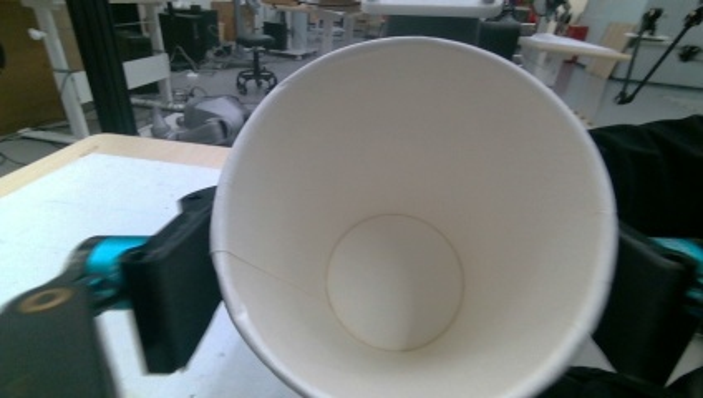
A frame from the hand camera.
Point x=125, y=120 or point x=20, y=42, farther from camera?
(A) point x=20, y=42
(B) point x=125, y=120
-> A
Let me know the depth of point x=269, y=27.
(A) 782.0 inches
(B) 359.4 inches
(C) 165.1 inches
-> C
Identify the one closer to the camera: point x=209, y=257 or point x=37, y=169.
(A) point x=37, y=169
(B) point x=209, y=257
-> B
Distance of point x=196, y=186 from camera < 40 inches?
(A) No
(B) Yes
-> B
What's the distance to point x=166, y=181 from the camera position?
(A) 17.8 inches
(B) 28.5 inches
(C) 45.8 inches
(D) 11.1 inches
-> A
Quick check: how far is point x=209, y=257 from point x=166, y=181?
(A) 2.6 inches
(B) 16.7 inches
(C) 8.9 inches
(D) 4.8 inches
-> B
